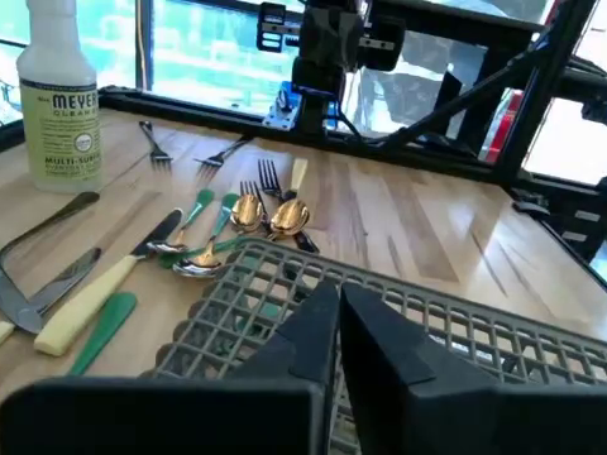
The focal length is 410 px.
Is the point at 333,306 in excess of 50 millimeters from the lens?
yes

Next: depth of the point at 340,169 minus depth of the point at 159,340.
roughly 386 millimeters

What is the depth value of the point at 474,44?
roughly 1077 millimeters

What's the z-distance of the point at 397,244 from the camera?
roughly 487 millimeters

the depth at the point at 208,209?
roughly 474 millimeters

What's the camera depth reading for the point at 245,317?
roughly 193 millimeters

Tell me the distance between the point at 397,244 and the point at 333,306.
roughly 414 millimeters

